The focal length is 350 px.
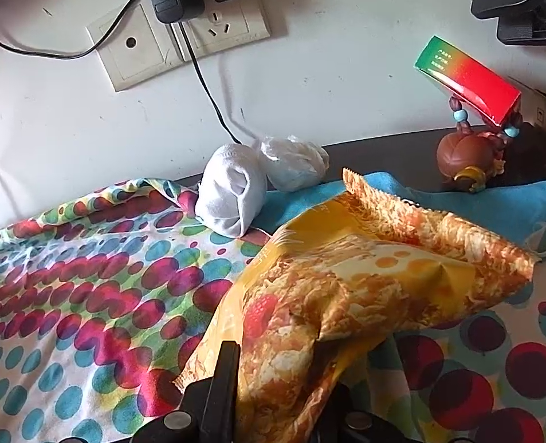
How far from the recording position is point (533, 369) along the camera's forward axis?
0.371ft

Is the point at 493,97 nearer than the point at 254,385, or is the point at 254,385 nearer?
the point at 254,385

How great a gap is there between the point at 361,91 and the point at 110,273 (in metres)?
0.28

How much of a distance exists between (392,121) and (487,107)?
0.14 meters

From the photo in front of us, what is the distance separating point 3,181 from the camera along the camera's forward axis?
418 millimetres

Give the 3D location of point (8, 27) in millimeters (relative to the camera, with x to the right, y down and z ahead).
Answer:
(-307, -244, 282)

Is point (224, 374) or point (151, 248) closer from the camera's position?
point (224, 374)

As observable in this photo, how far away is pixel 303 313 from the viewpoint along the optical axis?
8.4cm

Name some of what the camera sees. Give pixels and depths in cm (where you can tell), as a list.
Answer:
- small crumpled plastic bag [292,161]: 23.6 cm
- small figurine [466,155]: 20.5 cm
- black mount [523,7]
- rolled white sock [230,195]: 23.7 cm
- red-green box [466,78]: 19.7 cm
- yellow snack packet [358,286]: 8.1 cm

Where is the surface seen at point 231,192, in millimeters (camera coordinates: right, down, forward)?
(-28, -20, 235)

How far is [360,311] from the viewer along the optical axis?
0.08 metres

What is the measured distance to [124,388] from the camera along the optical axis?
17.1 cm

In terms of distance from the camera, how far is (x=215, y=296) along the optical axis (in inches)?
8.35

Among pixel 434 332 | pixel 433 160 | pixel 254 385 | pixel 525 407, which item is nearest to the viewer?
pixel 254 385

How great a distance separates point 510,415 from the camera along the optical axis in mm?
102

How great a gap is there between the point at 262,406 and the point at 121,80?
34.7 cm

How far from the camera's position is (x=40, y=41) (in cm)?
29.7

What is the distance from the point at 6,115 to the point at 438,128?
1.706 ft
